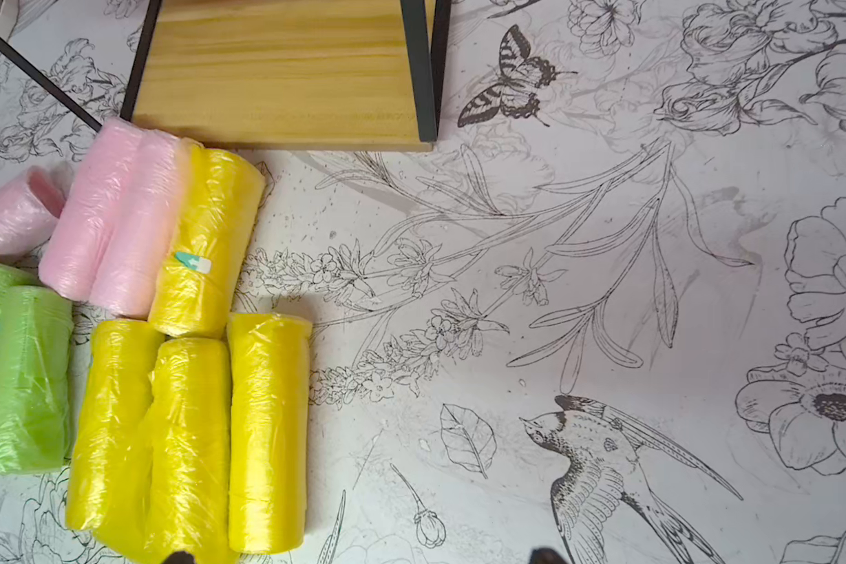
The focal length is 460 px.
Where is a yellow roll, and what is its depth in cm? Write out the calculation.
Pixel: (268, 337)
Edges: (231, 433), (306, 433)
Size in pixels = 306 - 231 = 75 px
Physical size ≈ 5.0 cm
Depth = focal length × physical size / size in pixels = 460 × 5.0 / 75 = 30.7 cm
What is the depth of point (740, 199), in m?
0.30
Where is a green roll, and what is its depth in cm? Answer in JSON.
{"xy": [24, 401], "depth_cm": 34.9}
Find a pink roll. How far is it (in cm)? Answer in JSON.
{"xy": [6, 226], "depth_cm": 39.8}
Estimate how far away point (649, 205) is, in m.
0.32
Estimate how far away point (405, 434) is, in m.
0.32
